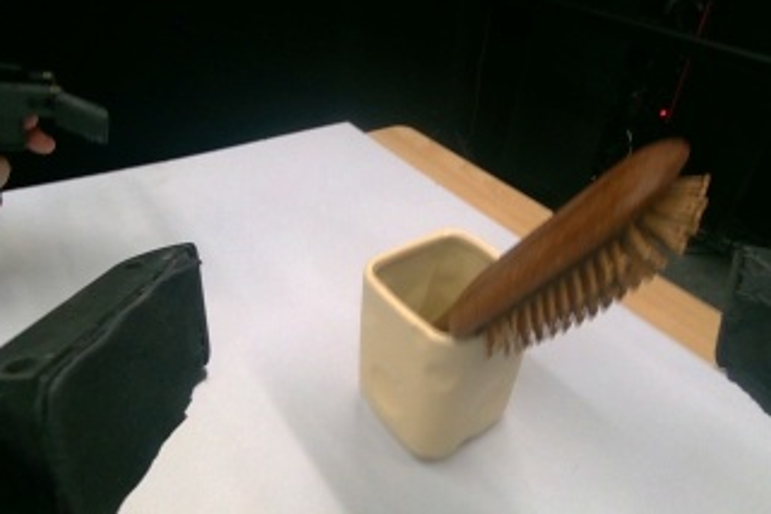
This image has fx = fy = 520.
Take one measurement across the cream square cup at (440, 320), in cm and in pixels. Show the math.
True size ≈ 13.6 cm
Endpoints: (440, 231), (440, 457)
Apparent size = 457 − 231 = 226 px
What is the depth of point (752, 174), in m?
1.426
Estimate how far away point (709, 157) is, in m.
1.577
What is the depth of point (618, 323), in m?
0.442
